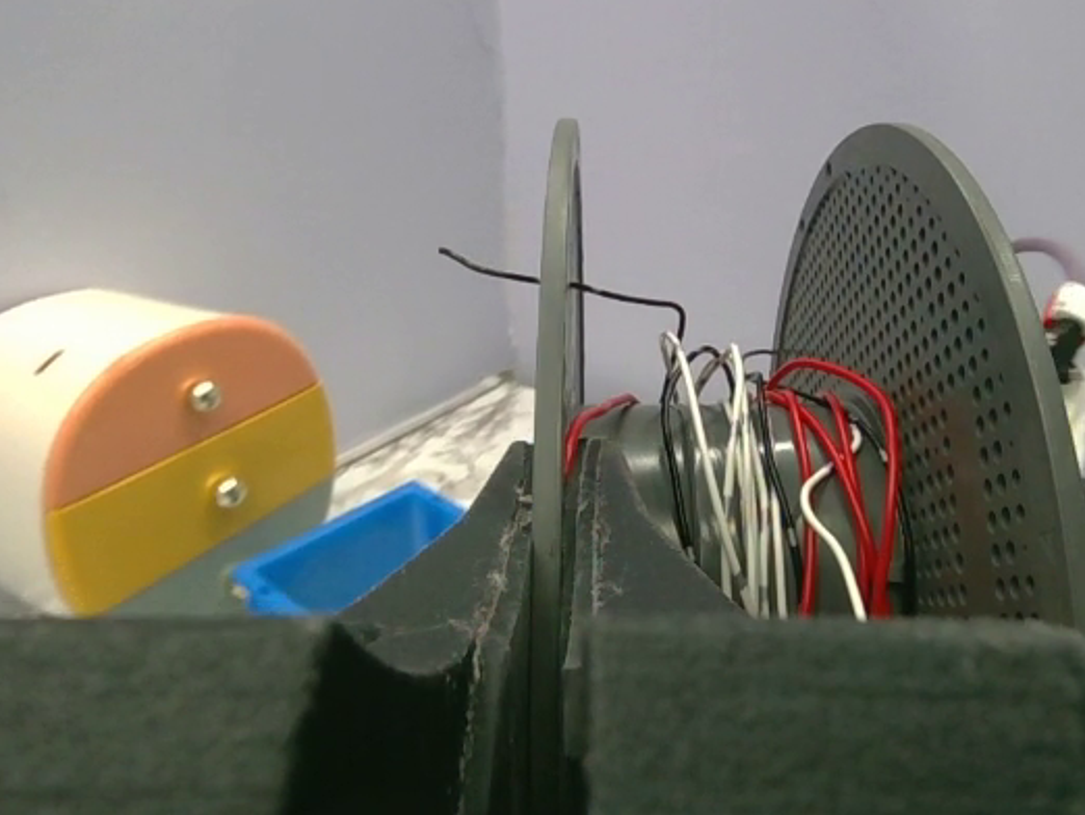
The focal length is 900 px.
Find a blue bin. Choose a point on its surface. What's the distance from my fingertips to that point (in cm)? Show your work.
Where the fingertips would meet: at (566, 462), depth ~ 14.9 cm
Blue bin: at (312, 576), depth ~ 62.4 cm
Ahead = object depth - fingertip depth = 62.4 - 14.9 = 47.5 cm
Right of the fingertips ~ -20.0 cm
Down from the fingertips ~ 14.1 cm
Total distance = sqrt(ahead**2 + right**2 + down**2) = sqrt(47.5**2 + (-20.0)**2 + 14.1**2) = 53.4 cm
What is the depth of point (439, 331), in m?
1.049
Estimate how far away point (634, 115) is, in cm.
94.5
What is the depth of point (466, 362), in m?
1.103
